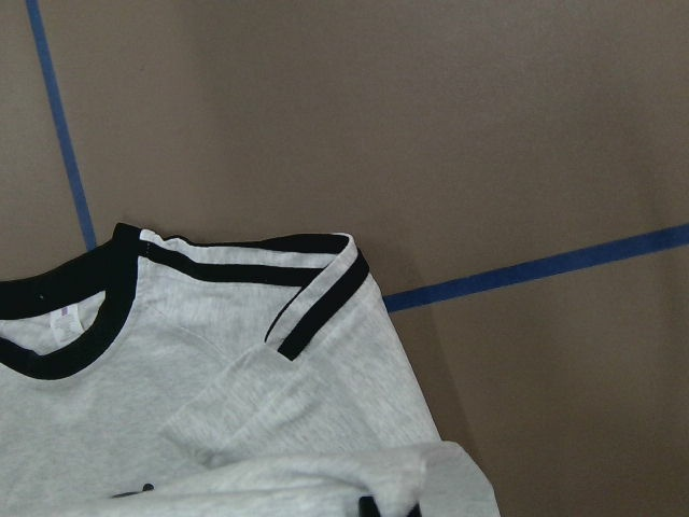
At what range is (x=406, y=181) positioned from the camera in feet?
0.90

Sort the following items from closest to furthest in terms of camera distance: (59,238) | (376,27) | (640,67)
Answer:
(640,67) → (376,27) → (59,238)

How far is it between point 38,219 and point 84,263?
1.94 inches

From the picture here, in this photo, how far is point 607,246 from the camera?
0.25m

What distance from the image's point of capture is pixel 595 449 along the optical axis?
0.25 metres

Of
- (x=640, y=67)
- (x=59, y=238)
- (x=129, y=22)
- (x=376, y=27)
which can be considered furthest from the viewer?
(x=59, y=238)

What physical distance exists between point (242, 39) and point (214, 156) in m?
0.07

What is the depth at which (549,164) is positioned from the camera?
10.04 inches

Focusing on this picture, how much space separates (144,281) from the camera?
0.33 metres

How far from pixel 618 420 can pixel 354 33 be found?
0.812ft

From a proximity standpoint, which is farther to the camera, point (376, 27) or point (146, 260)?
point (146, 260)

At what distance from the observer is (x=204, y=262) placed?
312 millimetres

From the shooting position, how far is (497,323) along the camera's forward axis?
264mm

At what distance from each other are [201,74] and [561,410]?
28.3cm

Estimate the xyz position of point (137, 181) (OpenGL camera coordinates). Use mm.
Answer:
(-137, 50, -328)

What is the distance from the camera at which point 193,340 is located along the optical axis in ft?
1.04

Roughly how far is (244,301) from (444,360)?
0.404 feet

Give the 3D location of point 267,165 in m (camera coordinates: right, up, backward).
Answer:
(-0.047, 0.055, -0.299)

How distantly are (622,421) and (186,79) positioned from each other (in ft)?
1.03

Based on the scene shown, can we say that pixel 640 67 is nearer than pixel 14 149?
Yes

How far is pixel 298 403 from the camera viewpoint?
29.3cm

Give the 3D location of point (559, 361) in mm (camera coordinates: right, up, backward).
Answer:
(110, -54, -256)

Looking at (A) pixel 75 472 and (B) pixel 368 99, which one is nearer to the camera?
(B) pixel 368 99
